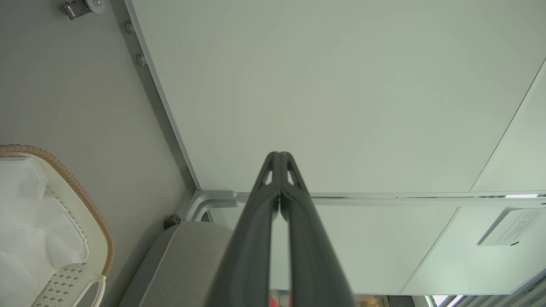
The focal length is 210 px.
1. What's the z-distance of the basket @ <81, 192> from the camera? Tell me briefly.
Estimated at 33.7 centimeters.
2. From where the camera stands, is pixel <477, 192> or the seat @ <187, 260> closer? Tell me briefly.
That would be the seat @ <187, 260>.
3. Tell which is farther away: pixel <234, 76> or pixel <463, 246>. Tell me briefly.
Pixel <463, 246> sits farther back.
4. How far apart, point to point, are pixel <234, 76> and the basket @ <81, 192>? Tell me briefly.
roughly 45.6 centimeters
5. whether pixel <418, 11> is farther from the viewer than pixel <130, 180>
Nope
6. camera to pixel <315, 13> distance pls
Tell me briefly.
About 50.7 centimeters from the camera.
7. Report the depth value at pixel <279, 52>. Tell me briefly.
Depth: 57.1 centimeters.
